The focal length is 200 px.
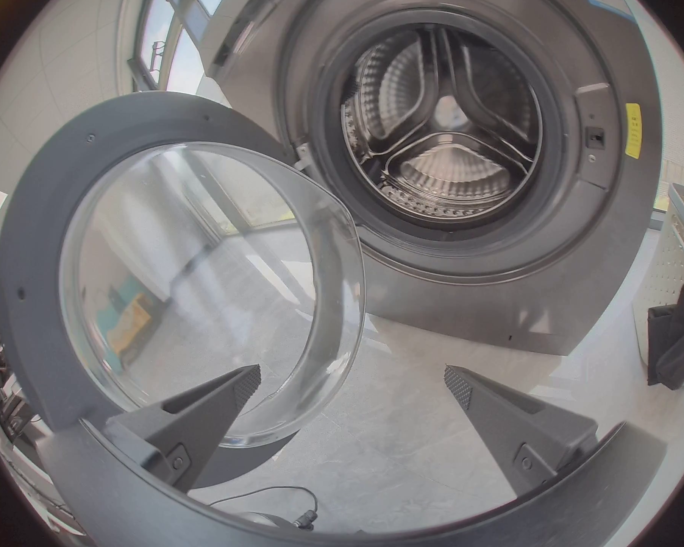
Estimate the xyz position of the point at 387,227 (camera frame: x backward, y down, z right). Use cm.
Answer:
(-33.6, -8.1, 8.0)

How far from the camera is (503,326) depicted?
0.32m

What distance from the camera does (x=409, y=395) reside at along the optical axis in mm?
427

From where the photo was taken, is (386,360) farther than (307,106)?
Yes

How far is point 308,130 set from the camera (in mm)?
255

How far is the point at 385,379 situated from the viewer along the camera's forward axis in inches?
19.16

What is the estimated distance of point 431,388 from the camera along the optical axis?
16.26 inches

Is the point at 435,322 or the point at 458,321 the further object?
the point at 435,322

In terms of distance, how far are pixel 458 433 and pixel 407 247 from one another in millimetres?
416

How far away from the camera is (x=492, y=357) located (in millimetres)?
387

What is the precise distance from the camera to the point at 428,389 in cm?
41.7

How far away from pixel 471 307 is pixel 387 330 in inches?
11.73

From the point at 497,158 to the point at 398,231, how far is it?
319 millimetres

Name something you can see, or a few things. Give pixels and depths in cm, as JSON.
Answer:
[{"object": "drum", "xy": [446, 128], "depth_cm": 35.7}]

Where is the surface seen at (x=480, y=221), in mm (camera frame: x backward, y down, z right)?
(-266, -82, 219)

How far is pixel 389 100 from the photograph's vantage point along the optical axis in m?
0.38

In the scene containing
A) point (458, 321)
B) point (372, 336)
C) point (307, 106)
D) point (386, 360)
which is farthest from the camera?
point (372, 336)

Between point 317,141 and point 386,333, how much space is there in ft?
1.75
